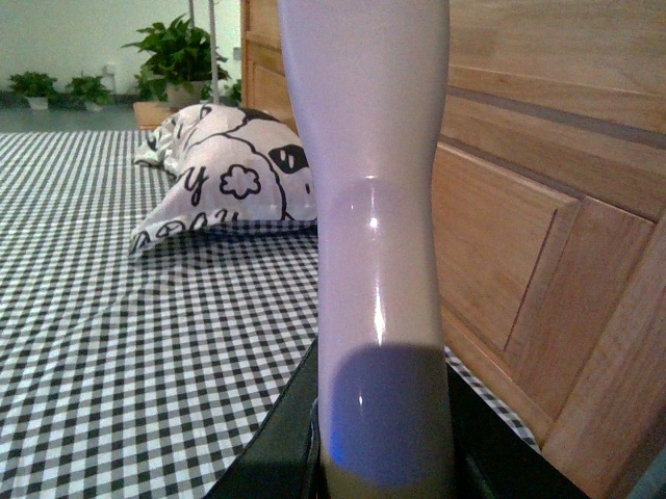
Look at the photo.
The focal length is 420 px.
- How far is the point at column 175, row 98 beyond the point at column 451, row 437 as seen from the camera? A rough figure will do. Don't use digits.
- One hundred forty centimetres
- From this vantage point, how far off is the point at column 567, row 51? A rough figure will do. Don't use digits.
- Thirty-eight centimetres
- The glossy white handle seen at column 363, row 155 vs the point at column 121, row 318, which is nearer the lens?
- The glossy white handle seen at column 363, row 155
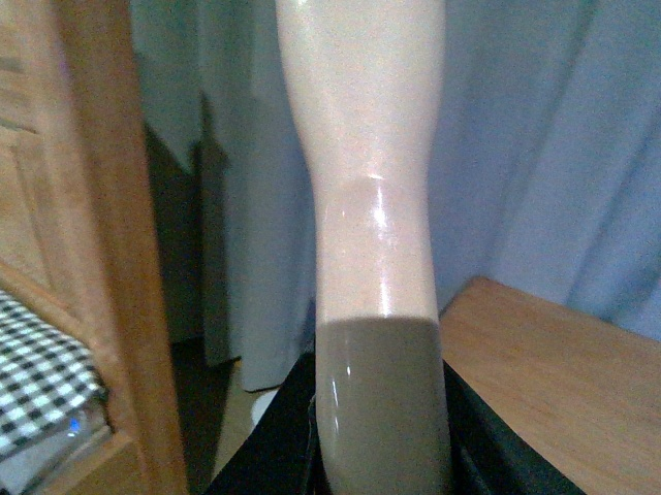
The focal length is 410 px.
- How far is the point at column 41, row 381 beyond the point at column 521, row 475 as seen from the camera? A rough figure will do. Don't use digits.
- Thirty-three centimetres
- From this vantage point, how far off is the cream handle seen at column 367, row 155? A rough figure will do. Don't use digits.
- Eight centimetres
